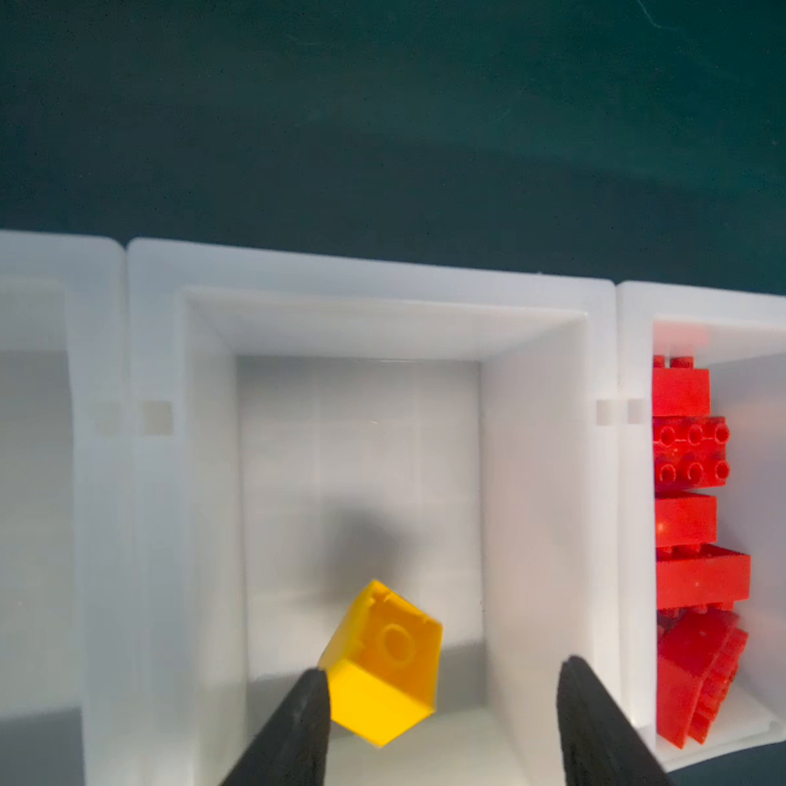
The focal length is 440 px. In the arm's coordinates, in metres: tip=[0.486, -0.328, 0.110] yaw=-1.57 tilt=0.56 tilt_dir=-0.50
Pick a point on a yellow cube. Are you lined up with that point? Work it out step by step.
Yellow cube: at (386, 664)
Spot straight below the gripper: (398, 625)
Offset right in the picture: about -0.004 m
Offset up in the picture: about -0.006 m
Picture right, in the arm's axes = (cos(yaw), sin(yaw)) = (cos(-1.57), sin(-1.57)) = (0.001, -1.000)
Picture up, in the arm's axes = (-sin(yaw), cos(yaw)) = (1.000, 0.001)
Move = offset right * picture right + offset up * picture up = -0.004 * (0.001, -1.000) + (-0.006) * (1.000, 0.001) = (-0.006, 0.004) m
Target = tip + move = (0.486, -0.328) + (-0.006, 0.004) = (0.480, -0.324) m
Length of the move = sqrt((-0.006)^2 + 0.004^2) = 0.007 m
Lined up (within 0.02 m)? 0.007 < 0.02, so yes
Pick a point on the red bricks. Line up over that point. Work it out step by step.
Red bricks: at (695, 538)
Spot straight below the gripper: (398, 625)
Offset right in the picture: about 0.139 m
Offset up in the picture: about 0.009 m
Picture right, in the arm's axes = (cos(yaw), sin(yaw)) = (cos(-1.57), sin(-1.57)) = (0.001, -1.000)
Picture up, in the arm's axes = (-sin(yaw), cos(yaw)) = (1.000, 0.001)
Move = offset right * picture right + offset up * picture up = 0.139 * (0.001, -1.000) + 0.009 * (1.000, 0.001) = (0.009, -0.139) m
Target = tip + move = (0.486, -0.328) + (0.009, -0.139) = (0.495, -0.467) m
Length of the move = sqrt(0.009^2 + (-0.139)^2) = 0.139 m
Lined up already (within 0.02 m)? 0.139 >= 0.02, so no
